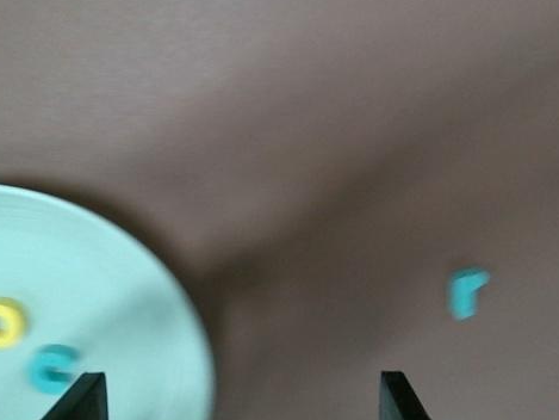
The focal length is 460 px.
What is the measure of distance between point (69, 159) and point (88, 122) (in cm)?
2.0

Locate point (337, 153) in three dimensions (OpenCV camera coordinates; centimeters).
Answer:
(2.9, -2.8, 22.8)

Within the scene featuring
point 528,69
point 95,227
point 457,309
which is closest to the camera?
point 95,227

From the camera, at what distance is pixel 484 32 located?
220mm

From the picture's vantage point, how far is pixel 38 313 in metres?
0.226

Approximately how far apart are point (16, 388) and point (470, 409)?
0.254m

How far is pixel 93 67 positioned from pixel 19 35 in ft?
0.110

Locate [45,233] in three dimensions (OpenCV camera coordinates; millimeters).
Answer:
(-108, 11, 211)

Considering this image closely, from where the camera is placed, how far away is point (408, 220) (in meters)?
0.241

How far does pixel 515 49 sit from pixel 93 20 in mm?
198

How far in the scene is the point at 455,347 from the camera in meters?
0.263

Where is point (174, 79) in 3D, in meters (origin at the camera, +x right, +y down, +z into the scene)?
(-0.048, -0.060, 0.211)

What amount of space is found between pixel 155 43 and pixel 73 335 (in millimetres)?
148

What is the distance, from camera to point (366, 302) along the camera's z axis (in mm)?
250

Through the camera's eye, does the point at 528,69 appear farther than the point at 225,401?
No

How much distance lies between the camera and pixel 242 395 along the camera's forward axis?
25.6cm

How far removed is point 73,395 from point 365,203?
0.516ft

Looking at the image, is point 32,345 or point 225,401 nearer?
point 32,345

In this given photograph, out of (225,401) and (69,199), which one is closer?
(69,199)

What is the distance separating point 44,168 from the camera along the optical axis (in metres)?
0.215

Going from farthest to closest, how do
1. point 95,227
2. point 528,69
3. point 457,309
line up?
1. point 457,309
2. point 528,69
3. point 95,227

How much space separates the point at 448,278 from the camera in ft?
0.825

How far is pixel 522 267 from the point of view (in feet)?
0.835
